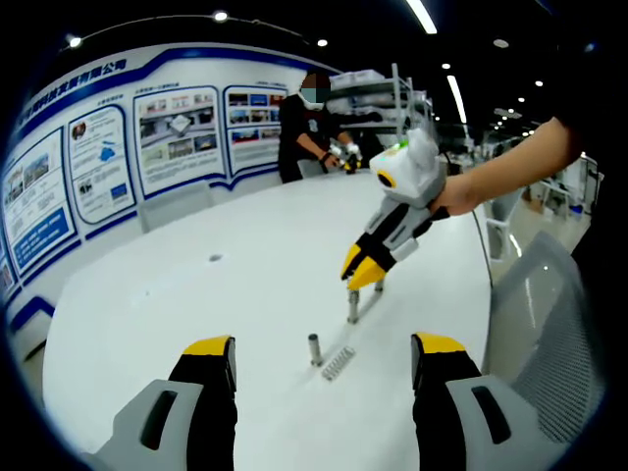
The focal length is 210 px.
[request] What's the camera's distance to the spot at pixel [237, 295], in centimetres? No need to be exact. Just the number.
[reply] 37
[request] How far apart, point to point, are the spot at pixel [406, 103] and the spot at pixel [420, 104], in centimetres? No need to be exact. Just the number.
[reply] 50
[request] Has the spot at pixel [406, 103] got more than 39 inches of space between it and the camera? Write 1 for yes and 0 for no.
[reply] 1
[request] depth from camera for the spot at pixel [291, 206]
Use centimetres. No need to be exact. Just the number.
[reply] 87
